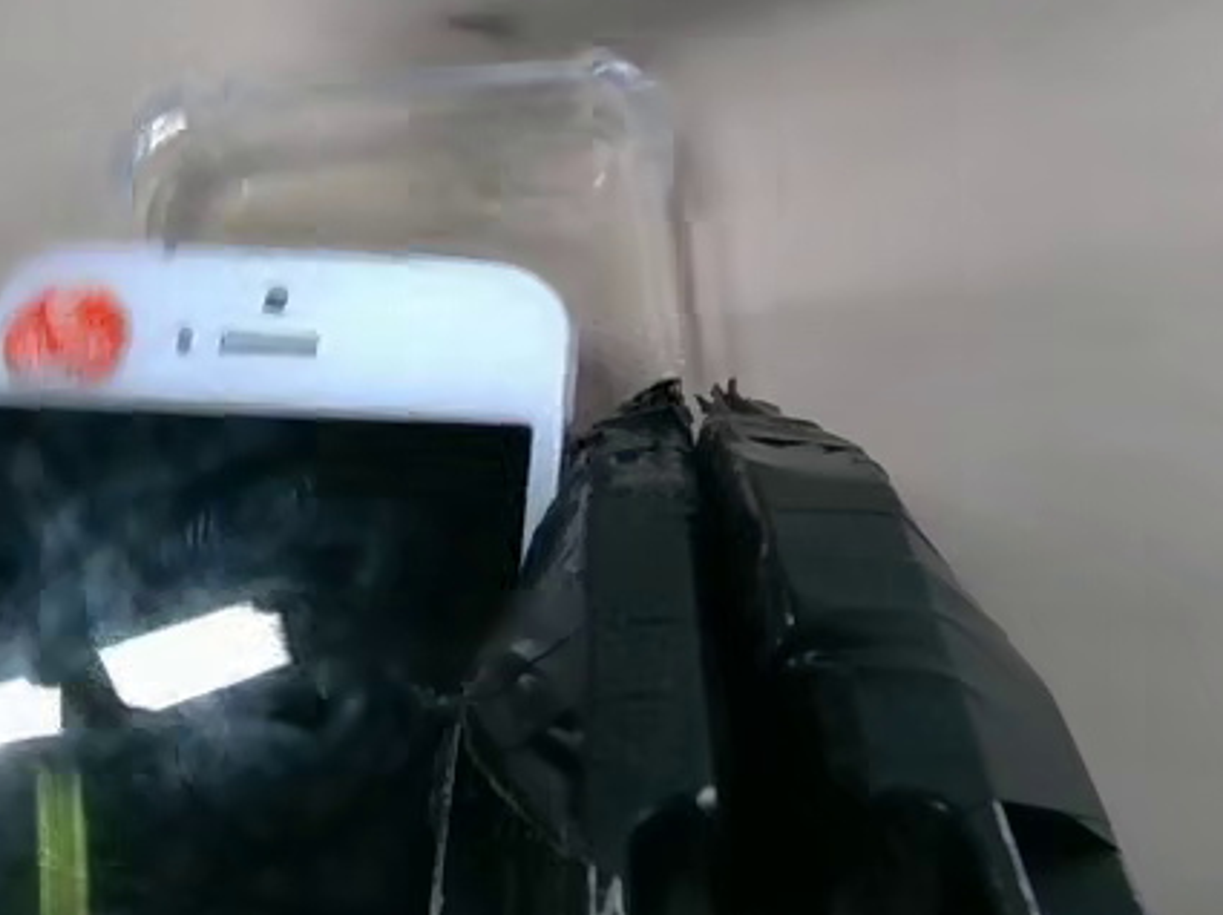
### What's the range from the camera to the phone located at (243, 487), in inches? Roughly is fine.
4

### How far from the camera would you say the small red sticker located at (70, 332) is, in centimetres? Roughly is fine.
11

